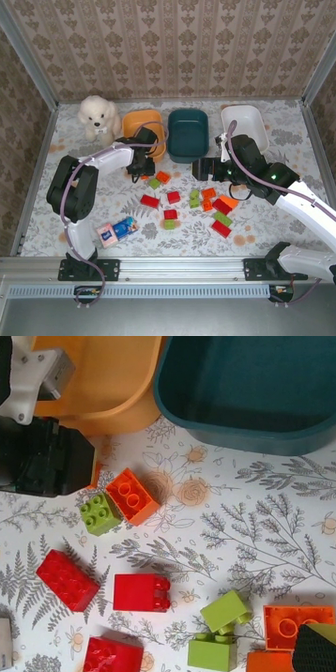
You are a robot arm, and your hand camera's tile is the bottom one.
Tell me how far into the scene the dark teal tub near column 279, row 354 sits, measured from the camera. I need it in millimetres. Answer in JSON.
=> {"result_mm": 360}
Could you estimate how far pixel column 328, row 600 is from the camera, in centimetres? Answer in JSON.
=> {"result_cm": 29.1}
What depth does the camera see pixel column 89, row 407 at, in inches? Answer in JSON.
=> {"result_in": 16.9}
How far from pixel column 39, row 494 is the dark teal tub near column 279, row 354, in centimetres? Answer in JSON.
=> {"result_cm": 26.0}
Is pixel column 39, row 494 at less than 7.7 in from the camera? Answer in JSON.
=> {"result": false}
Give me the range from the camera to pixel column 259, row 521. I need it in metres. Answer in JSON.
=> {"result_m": 0.325}
